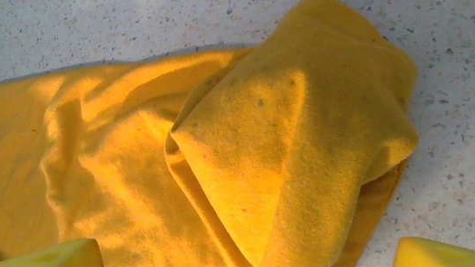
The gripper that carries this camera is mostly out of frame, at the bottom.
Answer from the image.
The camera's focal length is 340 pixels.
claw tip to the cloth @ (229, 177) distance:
6.3 cm.
